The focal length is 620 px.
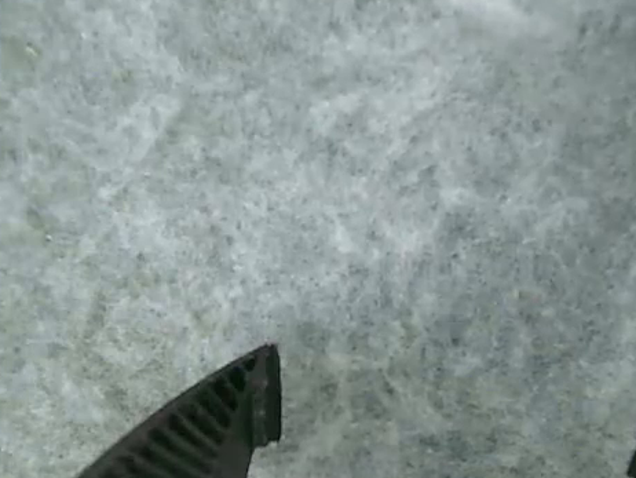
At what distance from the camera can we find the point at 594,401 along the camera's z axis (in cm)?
13.5

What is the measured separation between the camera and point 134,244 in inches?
5.00

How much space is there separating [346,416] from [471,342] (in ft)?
0.10

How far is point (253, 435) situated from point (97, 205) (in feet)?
0.18

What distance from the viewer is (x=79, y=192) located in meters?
0.13

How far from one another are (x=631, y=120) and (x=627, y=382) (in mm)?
57

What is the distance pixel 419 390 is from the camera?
13.2cm

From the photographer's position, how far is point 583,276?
134 mm

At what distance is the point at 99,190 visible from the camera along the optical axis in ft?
0.41

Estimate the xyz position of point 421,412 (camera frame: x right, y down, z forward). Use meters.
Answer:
(0.022, 0.038, 0.133)

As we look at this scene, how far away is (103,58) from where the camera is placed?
0.12 m

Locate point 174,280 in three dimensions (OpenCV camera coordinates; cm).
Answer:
(-3.0, 0.9, 12.8)

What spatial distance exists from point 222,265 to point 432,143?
0.165 ft

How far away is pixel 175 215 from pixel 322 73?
4.2 centimetres

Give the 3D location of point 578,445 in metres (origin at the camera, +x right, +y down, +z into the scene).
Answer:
(0.058, 0.046, 0.135)

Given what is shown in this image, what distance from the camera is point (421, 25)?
12.8cm

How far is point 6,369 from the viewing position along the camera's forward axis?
126mm
